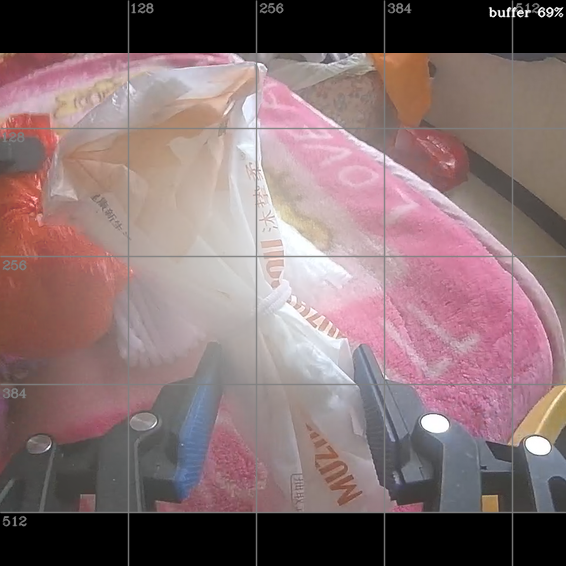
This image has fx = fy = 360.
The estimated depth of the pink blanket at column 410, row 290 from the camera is 22.6 cm.
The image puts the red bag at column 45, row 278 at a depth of 12.0 cm.
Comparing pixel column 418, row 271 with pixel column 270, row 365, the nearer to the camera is pixel column 270, row 365.
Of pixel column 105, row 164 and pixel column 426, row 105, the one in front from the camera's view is pixel column 105, row 164.
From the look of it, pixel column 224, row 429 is 15.5 cm from the camera.
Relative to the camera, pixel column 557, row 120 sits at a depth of 92.6 cm.
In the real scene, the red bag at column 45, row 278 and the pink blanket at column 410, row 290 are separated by 20.6 cm, point to point.
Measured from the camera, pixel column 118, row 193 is 8.5 cm away.
